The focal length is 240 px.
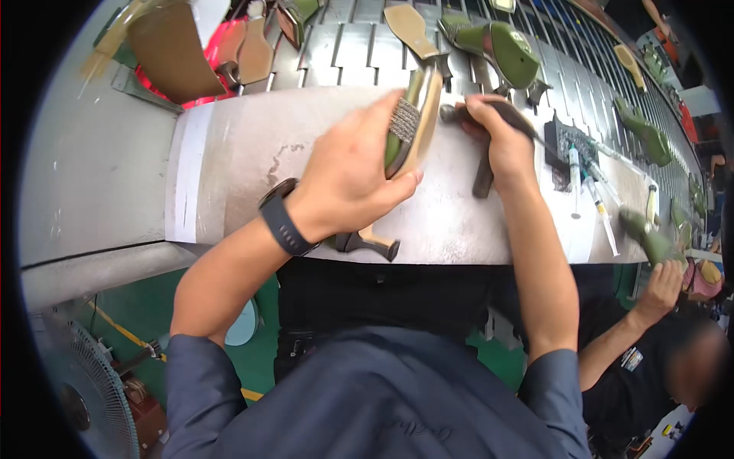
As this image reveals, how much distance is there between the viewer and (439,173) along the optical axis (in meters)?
0.31

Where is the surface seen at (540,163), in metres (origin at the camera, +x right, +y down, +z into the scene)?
(0.260, -0.113, 0.307)

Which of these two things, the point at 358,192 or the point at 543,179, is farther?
the point at 543,179

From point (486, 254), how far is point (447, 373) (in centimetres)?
17.7

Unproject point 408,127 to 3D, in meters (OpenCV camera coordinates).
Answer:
(0.024, -0.091, 0.188)

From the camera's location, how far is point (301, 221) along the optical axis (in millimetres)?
188

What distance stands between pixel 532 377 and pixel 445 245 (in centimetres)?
23.6

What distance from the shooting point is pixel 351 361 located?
269 mm

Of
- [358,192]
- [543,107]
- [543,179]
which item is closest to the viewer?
[358,192]

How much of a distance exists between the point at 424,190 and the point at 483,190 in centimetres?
8.0

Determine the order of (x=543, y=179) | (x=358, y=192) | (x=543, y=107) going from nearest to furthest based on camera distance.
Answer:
1. (x=358, y=192)
2. (x=543, y=179)
3. (x=543, y=107)

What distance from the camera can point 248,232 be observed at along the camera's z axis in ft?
0.64

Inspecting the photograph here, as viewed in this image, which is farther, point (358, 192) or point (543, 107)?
point (543, 107)

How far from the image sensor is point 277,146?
0.29 m

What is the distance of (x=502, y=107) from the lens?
218mm

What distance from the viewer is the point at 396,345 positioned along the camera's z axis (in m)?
0.33

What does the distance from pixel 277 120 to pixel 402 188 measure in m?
0.22

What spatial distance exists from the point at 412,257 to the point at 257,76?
431 mm

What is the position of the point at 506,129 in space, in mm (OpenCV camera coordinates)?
(140, -115, 217)

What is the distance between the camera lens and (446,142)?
30.1cm

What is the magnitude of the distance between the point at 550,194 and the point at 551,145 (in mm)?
83

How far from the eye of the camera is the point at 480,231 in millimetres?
317
